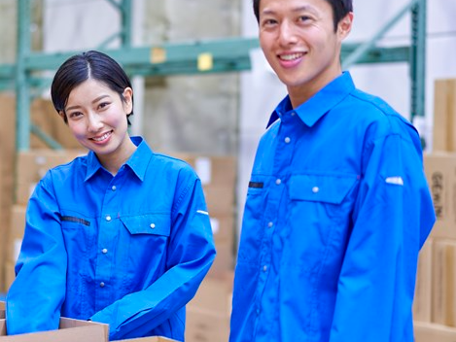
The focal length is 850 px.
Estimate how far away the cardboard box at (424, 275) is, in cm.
382.0
